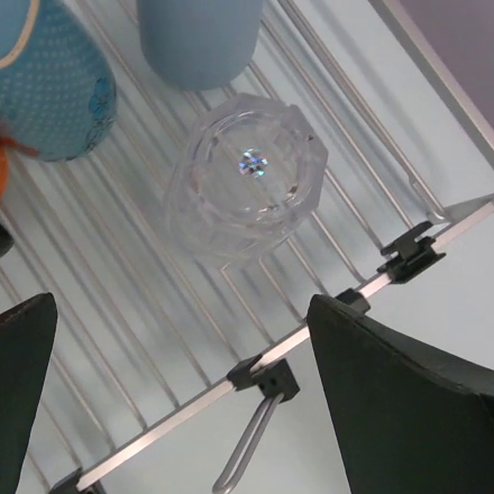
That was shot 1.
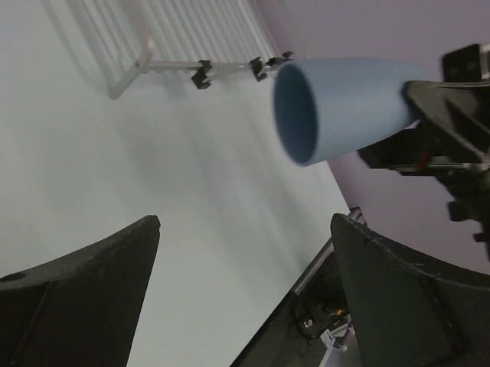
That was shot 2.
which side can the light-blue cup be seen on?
right

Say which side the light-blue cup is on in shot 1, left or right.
left

